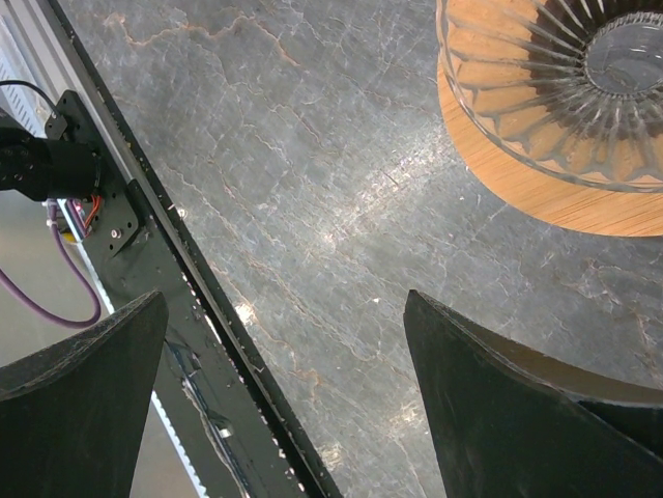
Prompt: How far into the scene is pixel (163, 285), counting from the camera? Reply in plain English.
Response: 0.447 m.

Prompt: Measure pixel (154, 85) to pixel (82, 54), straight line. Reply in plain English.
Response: About 0.134 m, straight-line.

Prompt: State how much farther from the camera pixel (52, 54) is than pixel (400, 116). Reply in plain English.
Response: Close to 0.183 m.

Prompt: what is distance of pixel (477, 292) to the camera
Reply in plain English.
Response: Roughly 0.312 m.

